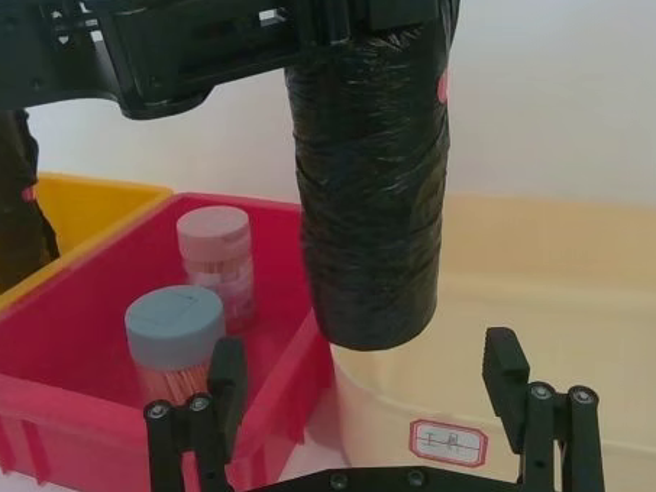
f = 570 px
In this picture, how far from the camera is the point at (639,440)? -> I'd estimate 33.2 centimetres.
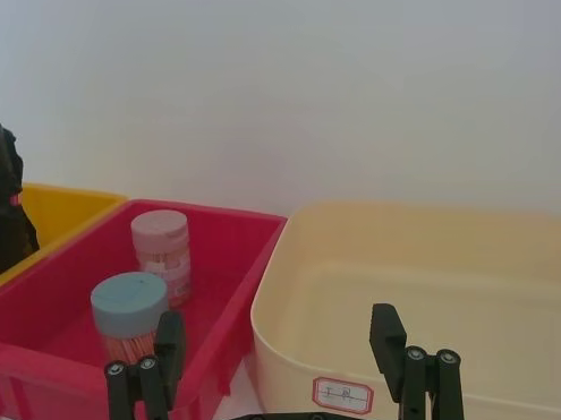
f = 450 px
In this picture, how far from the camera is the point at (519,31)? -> I'd estimate 39.9 centimetres.
